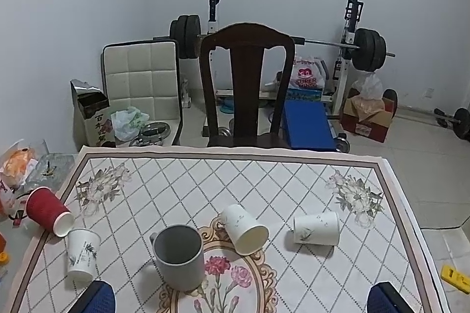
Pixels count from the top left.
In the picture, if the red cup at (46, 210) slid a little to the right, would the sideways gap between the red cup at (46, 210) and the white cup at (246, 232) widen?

no

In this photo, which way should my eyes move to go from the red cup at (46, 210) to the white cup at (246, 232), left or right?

right

